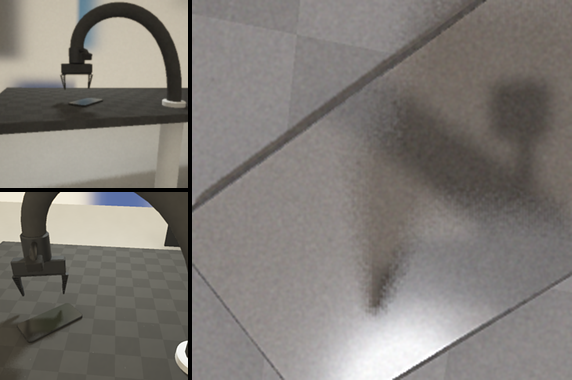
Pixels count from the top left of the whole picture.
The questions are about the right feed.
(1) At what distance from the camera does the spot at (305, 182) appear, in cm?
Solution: The depth is 17.2 centimeters.
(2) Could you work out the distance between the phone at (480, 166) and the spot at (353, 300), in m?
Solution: Somewhere around 0.055 meters.
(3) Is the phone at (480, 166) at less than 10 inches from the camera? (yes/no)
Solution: Yes
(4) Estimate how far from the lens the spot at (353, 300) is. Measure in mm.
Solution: It's about 174 millimeters away.
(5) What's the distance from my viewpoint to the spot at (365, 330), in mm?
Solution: Somewhere near 174 millimeters.
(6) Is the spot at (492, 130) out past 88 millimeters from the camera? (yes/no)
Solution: Yes
